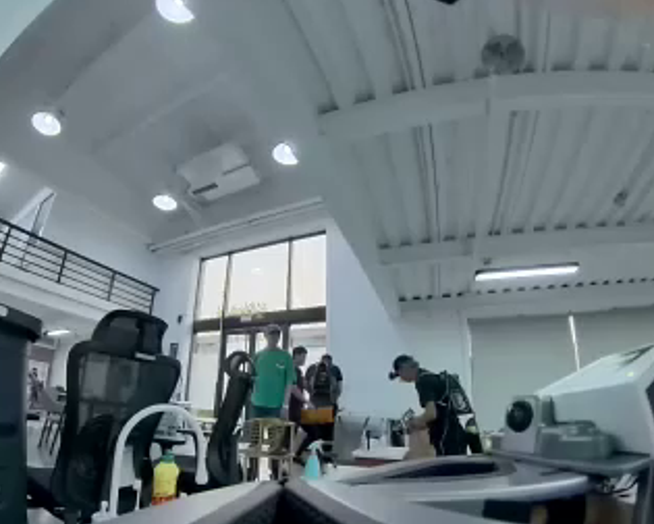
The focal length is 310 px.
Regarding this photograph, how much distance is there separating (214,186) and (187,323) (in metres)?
2.933

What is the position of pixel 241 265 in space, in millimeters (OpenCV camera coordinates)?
(-1807, 31, 6595)

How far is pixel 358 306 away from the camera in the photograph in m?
5.268

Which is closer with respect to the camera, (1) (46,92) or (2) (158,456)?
(2) (158,456)

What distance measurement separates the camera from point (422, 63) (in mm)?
1720

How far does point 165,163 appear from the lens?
510.3 cm

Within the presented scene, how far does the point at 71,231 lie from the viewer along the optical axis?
192.26 inches

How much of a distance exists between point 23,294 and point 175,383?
526.1 cm

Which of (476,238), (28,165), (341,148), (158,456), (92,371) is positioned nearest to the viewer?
(92,371)

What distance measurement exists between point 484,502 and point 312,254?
6129 millimetres

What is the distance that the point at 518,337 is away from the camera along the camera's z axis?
4568mm

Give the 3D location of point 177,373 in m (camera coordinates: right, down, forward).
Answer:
(-0.620, 0.446, 1.146)

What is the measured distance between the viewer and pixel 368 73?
1793mm

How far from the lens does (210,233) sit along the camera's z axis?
6.327 metres

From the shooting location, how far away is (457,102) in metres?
1.773

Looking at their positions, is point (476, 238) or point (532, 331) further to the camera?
point (532, 331)

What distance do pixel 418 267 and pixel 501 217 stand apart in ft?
4.073

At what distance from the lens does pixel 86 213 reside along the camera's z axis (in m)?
5.196

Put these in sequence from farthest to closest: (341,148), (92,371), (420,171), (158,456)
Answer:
(420,171) → (341,148) → (158,456) → (92,371)

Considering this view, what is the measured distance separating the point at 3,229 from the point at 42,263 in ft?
3.128

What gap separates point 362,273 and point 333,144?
11.552 feet

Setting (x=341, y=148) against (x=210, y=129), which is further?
(x=210, y=129)

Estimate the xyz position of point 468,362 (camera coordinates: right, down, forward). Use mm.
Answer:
(2212, 1461, 4527)
